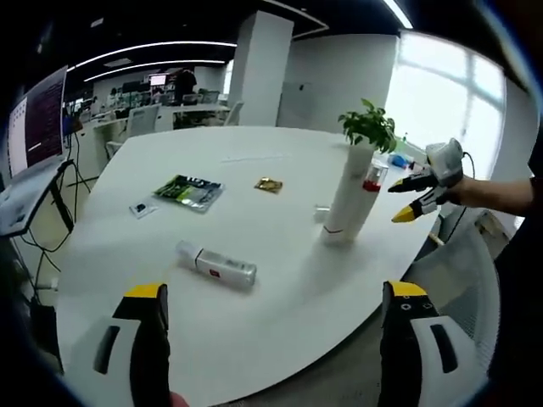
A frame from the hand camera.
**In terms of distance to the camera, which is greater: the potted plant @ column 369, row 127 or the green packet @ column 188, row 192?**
potted plant

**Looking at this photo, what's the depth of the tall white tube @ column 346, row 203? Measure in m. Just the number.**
0.275

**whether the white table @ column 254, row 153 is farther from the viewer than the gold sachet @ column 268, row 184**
Yes.

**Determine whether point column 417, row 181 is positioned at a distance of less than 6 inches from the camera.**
No.

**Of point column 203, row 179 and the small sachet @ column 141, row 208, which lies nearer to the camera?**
small sachet @ column 141, row 208

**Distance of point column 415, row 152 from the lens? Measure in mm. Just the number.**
1752

